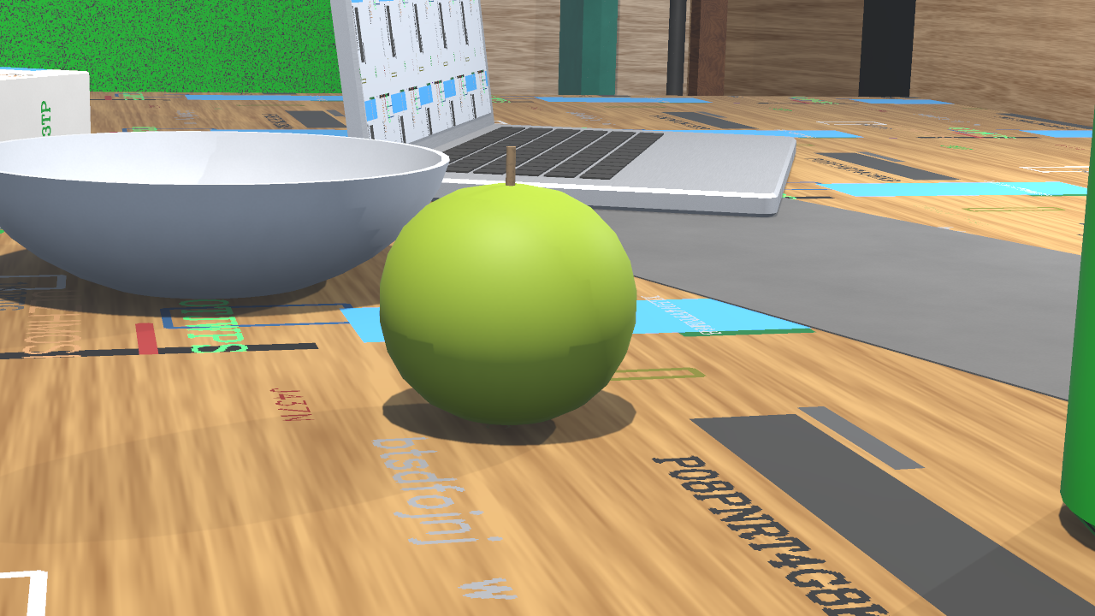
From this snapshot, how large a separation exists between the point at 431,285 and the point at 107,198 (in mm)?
175

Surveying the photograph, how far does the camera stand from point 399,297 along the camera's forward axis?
425 millimetres

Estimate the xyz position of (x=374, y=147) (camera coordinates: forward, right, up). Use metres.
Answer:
(0.696, -0.072, 0.067)

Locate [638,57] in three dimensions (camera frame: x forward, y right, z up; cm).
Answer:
(277.4, 15.1, 41.4)

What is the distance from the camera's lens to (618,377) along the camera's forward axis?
0.501 meters

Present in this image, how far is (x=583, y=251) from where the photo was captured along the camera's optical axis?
42.1cm

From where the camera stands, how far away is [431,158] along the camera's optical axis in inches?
25.97

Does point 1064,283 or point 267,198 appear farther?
point 1064,283

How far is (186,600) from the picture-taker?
317mm

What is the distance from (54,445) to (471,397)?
104 mm

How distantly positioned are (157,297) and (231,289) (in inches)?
1.26

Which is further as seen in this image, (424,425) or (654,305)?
(654,305)

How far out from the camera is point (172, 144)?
709 millimetres

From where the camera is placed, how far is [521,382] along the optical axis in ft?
1.374

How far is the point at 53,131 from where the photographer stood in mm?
773

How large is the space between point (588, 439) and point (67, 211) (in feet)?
0.715

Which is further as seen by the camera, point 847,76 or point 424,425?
point 847,76
